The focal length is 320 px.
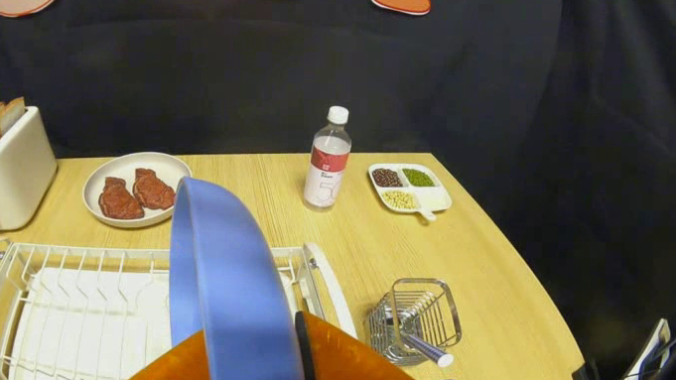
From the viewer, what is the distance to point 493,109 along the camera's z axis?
2.643ft

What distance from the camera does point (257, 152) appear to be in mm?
741

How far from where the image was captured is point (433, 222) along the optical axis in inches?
22.39

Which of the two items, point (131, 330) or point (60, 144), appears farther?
point (60, 144)

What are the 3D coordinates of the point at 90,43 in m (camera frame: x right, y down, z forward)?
(-0.474, -0.347, 0.446)

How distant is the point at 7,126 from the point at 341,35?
0.658 metres

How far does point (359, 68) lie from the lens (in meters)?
0.677

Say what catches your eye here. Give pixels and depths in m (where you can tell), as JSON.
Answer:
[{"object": "blue plate", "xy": [231, 329]}, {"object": "small wire basket", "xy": [413, 322]}, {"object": "water bottle", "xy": [327, 161]}, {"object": "white toaster", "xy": [3, 171], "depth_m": 0.265}, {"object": "white wire dish rack", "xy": [58, 319]}, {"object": "wooden table", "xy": [514, 310], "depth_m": 0.414}]

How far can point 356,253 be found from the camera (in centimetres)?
46.9

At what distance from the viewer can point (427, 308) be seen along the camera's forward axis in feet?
1.118

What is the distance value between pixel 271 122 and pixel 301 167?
15.2cm

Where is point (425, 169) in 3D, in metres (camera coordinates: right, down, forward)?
(0.189, -0.049, 0.680)

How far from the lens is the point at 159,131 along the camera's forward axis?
631mm

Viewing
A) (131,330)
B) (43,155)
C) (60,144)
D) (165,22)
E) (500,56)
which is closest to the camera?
(131,330)

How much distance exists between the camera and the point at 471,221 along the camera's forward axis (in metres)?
0.594

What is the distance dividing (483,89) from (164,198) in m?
0.815

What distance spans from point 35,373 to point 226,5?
2.413 ft

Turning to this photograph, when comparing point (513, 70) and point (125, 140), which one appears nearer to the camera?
point (125, 140)
